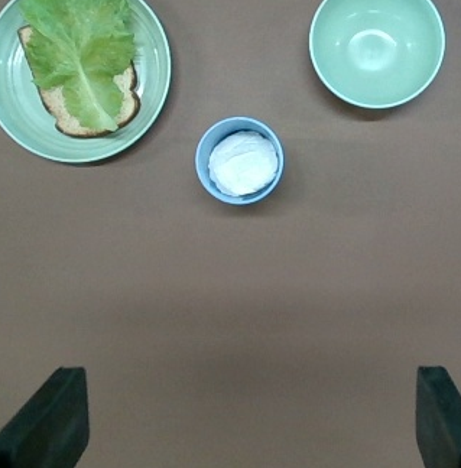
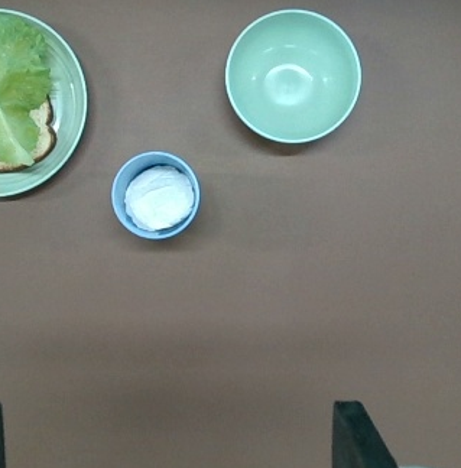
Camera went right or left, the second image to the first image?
left
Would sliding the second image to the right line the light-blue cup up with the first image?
yes
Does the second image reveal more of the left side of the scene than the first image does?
no
